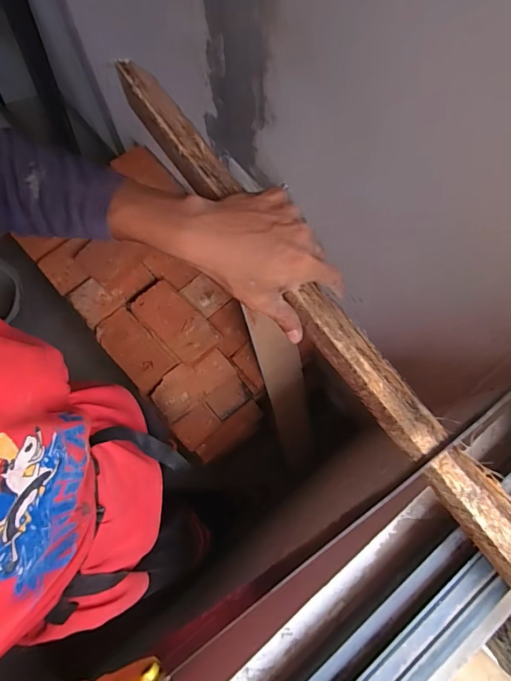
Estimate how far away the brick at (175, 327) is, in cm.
96.9
